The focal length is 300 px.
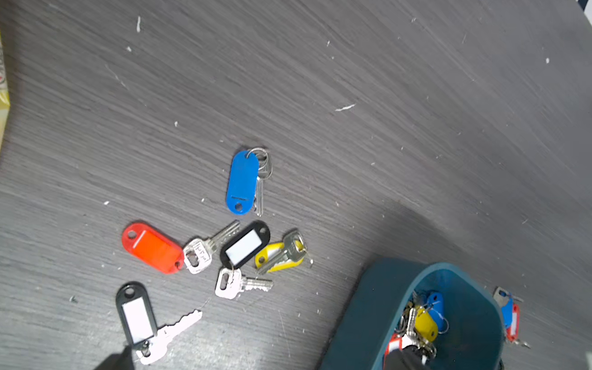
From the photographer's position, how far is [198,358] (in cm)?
23.4

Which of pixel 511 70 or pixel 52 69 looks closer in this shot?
pixel 52 69

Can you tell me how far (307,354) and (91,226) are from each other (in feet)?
0.73

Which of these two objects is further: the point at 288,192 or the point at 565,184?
the point at 565,184

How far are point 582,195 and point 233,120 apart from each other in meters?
0.60

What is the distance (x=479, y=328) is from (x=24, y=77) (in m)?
0.45

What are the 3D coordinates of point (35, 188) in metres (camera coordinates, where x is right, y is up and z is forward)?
(-0.170, -0.002, 0.174)

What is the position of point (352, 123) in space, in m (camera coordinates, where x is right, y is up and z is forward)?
(0.052, 0.055, 0.308)

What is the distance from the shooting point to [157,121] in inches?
8.42

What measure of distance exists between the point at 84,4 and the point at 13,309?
7.63 inches

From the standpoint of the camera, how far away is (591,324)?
60.1 centimetres

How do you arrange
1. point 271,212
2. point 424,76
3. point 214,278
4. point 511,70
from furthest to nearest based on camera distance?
point 511,70 > point 424,76 > point 271,212 > point 214,278

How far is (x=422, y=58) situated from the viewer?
1.165ft

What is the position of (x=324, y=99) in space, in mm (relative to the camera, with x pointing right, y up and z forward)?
(23, 73, 290)

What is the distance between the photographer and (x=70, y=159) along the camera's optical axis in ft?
0.61

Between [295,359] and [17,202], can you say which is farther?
[295,359]

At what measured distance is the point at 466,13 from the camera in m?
0.39

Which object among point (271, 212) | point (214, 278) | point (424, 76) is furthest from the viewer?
point (424, 76)

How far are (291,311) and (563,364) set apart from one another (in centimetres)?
54.5

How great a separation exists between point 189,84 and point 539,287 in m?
0.56

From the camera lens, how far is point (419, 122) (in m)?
0.36

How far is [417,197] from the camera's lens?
359mm

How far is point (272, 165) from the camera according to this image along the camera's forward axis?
0.869ft
